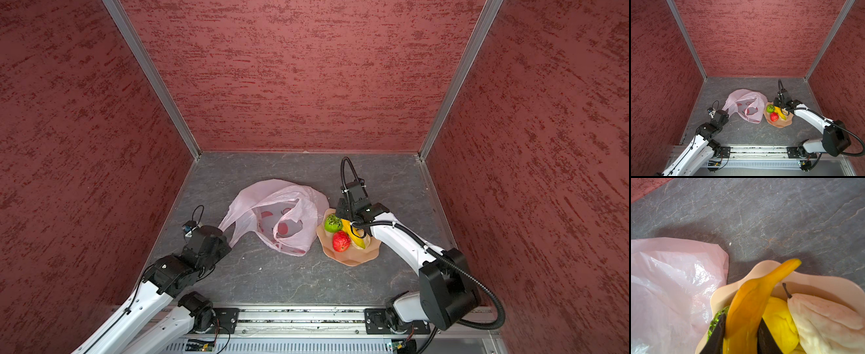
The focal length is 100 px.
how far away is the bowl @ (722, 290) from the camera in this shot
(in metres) 0.160 m
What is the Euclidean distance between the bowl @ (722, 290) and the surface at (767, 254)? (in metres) 0.117 m
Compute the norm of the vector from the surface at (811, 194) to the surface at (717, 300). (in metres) 0.262 m
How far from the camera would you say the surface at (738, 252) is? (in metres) 0.231 m
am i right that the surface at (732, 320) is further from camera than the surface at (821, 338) no
